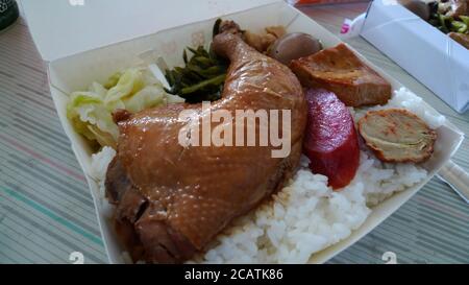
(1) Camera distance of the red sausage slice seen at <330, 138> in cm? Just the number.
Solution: 33.0
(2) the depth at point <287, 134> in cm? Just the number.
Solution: 31.4
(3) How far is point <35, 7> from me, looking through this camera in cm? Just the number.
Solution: 38.2
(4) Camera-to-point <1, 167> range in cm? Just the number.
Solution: 37.4
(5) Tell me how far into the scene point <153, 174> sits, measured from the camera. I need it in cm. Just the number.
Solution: 29.4
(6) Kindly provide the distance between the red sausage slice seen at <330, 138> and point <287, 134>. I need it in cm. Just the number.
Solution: 3.2
